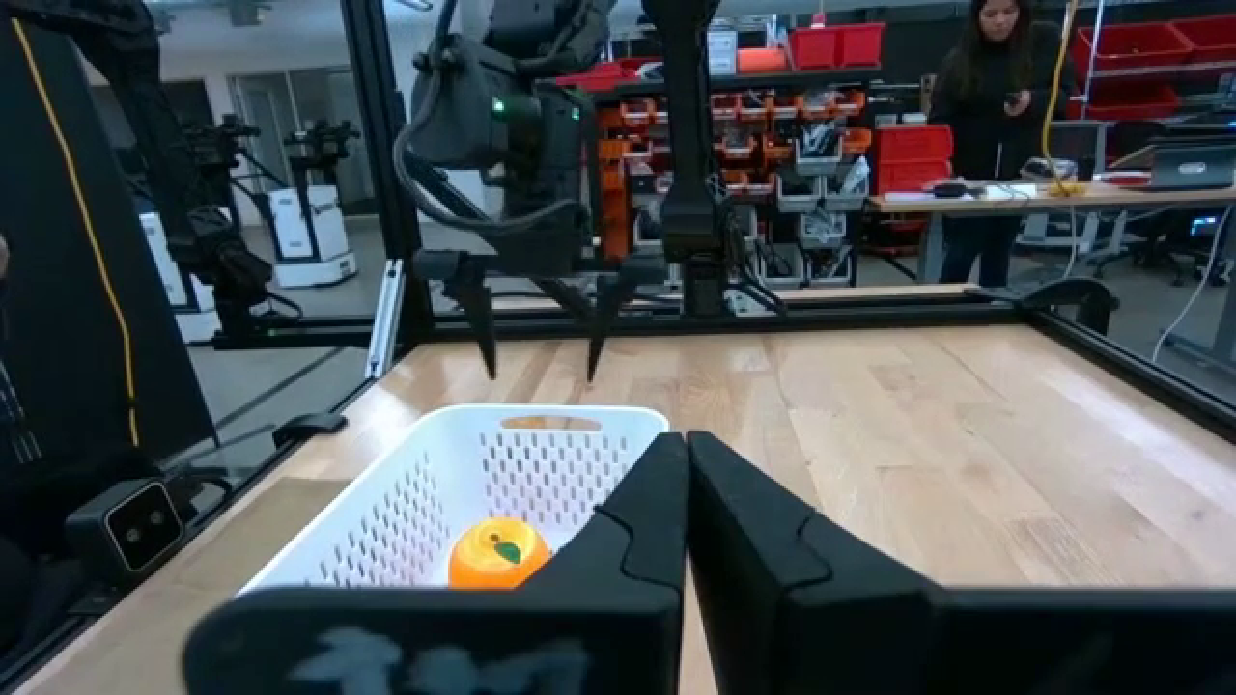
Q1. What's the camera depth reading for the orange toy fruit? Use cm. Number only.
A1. 30.3

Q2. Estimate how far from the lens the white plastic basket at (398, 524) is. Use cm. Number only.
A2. 33.1

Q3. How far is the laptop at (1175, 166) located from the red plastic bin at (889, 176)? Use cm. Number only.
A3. 86.6

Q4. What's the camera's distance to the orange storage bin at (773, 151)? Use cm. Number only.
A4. 212.8

